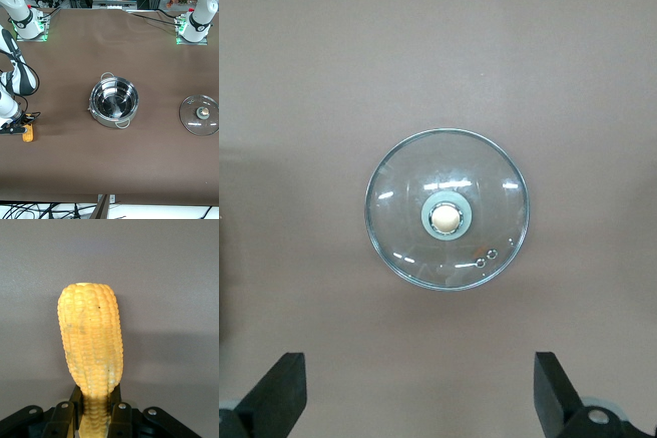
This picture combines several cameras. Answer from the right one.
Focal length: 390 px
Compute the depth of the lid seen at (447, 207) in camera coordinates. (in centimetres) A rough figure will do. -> It's about 52 cm away.
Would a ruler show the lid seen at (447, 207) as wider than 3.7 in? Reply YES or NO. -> YES.
